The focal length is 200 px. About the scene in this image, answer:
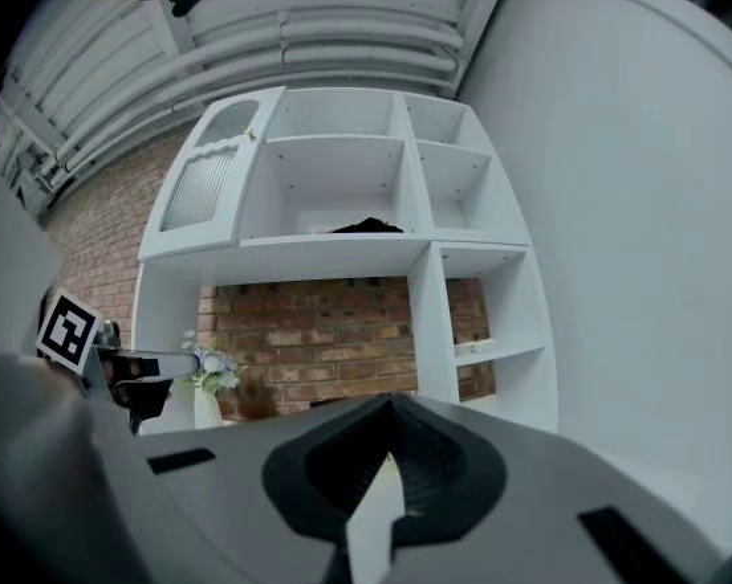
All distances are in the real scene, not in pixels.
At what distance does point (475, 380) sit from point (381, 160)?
2.607ft

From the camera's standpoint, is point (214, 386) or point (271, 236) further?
point (271, 236)

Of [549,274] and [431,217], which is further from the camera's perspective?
[549,274]

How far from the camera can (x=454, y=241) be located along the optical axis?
1.310ft

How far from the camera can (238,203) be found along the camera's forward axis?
375 millimetres

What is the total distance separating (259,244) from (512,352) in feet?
1.861

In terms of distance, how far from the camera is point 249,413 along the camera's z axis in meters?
0.562

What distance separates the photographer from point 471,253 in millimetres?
423

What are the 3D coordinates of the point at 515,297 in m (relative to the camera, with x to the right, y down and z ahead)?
(0.395, 0.012, 0.449)

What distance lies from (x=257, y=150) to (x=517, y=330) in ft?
2.692

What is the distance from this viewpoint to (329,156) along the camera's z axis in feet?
1.711

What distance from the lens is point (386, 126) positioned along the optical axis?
675mm

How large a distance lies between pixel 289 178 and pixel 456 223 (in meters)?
0.595

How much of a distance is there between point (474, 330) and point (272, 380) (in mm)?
715

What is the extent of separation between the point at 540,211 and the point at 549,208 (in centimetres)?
4.3

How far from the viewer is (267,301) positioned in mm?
655

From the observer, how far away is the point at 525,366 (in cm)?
40.3

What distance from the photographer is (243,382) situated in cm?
58.8

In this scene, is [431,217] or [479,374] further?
[479,374]

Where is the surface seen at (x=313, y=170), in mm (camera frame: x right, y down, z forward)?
(-167, -374, 565)

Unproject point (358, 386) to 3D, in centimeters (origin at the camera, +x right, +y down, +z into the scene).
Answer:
(-2.7, 29.7, 60.0)
